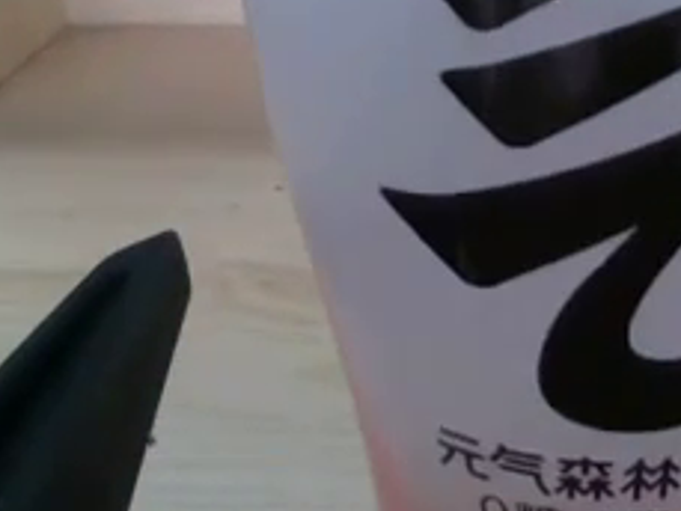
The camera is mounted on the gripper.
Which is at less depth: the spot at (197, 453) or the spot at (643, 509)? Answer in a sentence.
When the spot at (197, 453) and the spot at (643, 509) are compared by distance to the camera, the closer is the spot at (643, 509).
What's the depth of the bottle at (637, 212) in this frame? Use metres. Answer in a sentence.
The range from the camera to the bottle at (637, 212) is 0.067 m.
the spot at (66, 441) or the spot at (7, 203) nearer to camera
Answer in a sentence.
For the spot at (66, 441) versus the spot at (7, 203), closer to the camera is the spot at (66, 441).
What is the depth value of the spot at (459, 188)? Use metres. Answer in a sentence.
From the lens, the spot at (459, 188) is about 0.070 m away.
